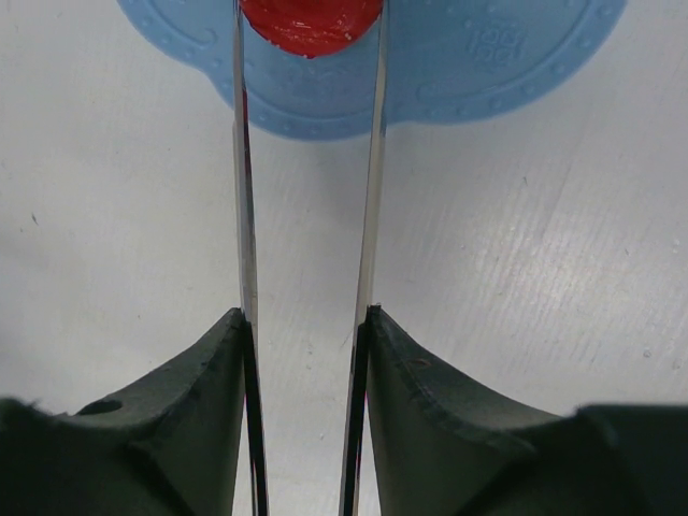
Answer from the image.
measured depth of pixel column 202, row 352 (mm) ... 102
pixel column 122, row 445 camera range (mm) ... 44
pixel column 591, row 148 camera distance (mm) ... 202
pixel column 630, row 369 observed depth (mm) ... 215
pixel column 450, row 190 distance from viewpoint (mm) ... 217
